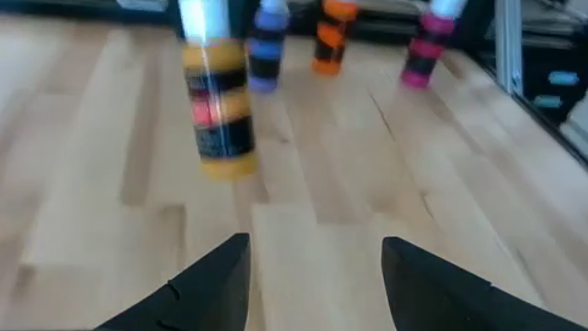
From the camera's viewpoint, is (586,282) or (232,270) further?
(586,282)

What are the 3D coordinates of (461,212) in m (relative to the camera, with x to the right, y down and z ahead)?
(0.125, 0.035, 0.298)

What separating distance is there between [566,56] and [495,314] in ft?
2.122

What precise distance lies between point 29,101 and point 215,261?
308mm

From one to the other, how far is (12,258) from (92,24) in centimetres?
31.0

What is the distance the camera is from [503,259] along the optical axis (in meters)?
0.269

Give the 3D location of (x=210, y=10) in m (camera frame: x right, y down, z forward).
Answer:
(-0.041, -0.075, 0.193)

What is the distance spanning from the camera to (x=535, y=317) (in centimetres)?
6.3

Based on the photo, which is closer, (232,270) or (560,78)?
(232,270)

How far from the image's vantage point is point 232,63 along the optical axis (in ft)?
0.665

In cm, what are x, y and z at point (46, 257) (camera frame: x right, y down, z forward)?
(-13.8, 5.1, 21.2)

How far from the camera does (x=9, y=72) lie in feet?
1.107

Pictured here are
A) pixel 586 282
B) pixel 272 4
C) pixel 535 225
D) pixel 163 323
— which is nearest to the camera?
pixel 163 323

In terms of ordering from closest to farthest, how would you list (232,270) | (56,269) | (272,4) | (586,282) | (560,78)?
(232,270) < (56,269) < (586,282) < (272,4) < (560,78)

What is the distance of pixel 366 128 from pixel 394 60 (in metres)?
0.164

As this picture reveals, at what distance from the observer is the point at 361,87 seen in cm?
42.2

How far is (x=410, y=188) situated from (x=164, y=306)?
0.270 meters

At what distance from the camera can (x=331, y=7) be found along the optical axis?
39.1 cm

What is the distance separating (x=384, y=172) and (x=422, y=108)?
12.4 centimetres

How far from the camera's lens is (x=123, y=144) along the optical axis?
0.293 meters

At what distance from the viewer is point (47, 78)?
341 millimetres

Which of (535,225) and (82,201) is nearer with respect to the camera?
(82,201)

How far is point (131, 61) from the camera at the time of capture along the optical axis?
384 mm
